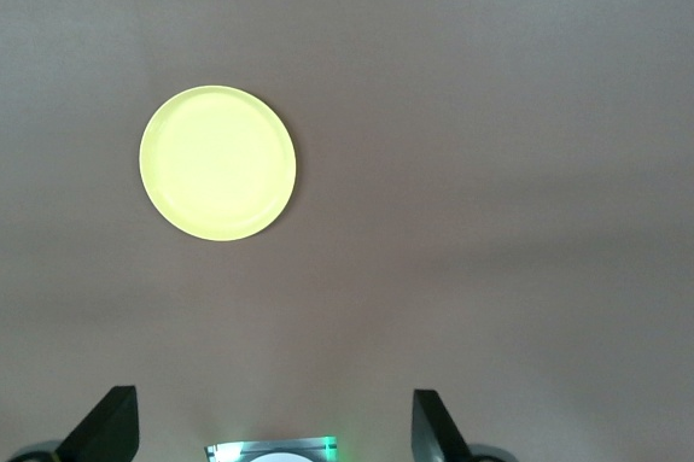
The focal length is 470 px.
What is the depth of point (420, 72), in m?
0.537
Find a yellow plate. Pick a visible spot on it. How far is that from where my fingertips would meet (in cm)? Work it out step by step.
Where the fingertips would meet: at (280, 401), depth ≈ 16.4 cm
Yellow plate: at (217, 163), depth ≈ 56.7 cm
Ahead = object depth − fingertip depth = 56.7 − 16.4 = 40.3 cm
Right of the fingertips ≈ -10.2 cm
Down from the fingertips ≈ -14.2 cm
Distance = √(ahead² + right² + down²) = √(40.3² + (-10.2)² + (-14.2)²) = 43.9 cm
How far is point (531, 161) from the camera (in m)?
0.567
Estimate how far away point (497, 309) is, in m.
0.629
